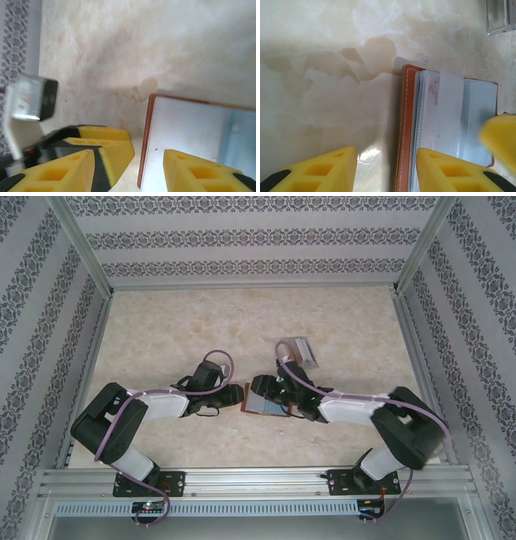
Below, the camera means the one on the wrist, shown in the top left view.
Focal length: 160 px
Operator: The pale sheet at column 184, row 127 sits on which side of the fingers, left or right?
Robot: right
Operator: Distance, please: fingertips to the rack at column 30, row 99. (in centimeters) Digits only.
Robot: 11.0
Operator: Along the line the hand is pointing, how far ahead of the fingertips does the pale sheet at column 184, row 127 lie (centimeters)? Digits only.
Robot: 5.0
